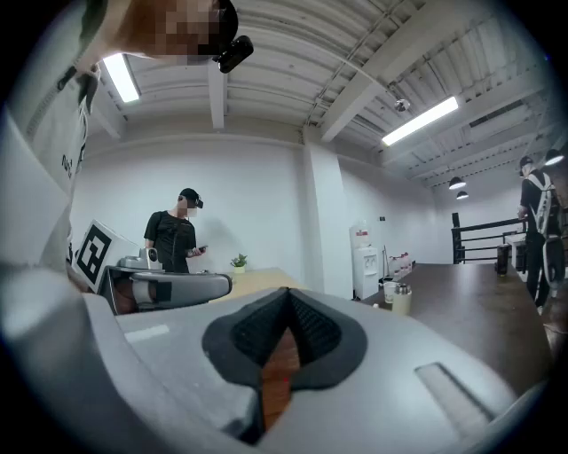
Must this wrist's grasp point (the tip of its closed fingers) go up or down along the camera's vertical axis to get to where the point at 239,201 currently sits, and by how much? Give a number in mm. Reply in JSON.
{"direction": "up", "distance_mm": 348}

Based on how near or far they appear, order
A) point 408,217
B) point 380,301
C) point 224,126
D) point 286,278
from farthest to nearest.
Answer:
point 408,217 > point 224,126 > point 286,278 > point 380,301

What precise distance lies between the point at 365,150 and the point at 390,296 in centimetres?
311.7

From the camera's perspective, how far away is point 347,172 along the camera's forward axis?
2343 millimetres

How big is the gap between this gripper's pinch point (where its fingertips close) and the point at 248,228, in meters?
1.609

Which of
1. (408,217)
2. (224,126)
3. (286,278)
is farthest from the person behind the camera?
(408,217)

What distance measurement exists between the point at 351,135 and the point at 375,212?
1.616m

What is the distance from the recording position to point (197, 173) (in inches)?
58.27

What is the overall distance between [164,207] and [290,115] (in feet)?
7.213

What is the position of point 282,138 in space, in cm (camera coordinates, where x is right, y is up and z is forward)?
(-8.8, 133.0, 186.1)

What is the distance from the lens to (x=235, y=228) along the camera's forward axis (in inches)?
62.38

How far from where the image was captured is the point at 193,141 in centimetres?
148.2

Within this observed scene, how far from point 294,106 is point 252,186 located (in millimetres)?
1340

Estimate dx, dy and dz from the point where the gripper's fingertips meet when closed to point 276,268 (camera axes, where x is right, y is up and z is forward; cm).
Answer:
(-14.3, -49.3, 152.4)

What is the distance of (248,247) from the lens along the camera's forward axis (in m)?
1.612

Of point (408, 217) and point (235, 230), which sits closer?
point (235, 230)

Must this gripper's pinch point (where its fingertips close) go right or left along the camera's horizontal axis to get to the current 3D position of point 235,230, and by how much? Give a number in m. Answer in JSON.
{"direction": "left", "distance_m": 0.641}

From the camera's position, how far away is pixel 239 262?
143.4 cm

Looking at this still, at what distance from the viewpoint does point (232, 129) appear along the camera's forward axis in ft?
5.267

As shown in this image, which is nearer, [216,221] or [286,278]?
[286,278]

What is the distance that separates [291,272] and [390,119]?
9.911 feet

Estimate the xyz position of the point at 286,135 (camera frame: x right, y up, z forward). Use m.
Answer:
(-0.035, 1.422, 1.893)

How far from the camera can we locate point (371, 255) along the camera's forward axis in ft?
6.071

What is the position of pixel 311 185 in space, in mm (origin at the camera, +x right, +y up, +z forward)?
(333, 552, 1835)

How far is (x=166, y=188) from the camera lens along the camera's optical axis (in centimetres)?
132.4

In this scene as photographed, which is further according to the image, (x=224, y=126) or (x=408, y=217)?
(x=408, y=217)

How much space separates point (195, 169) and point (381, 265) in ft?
11.734
